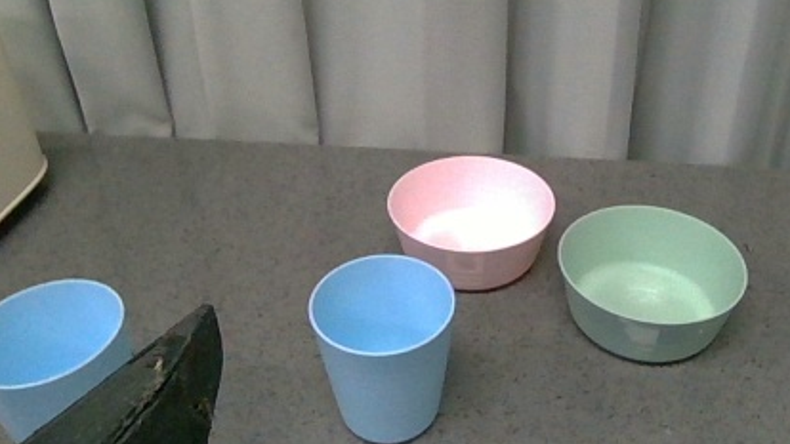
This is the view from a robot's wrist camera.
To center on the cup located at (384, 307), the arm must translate left.
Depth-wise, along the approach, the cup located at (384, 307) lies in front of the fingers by 26.7 cm.
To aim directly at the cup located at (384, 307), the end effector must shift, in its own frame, down.
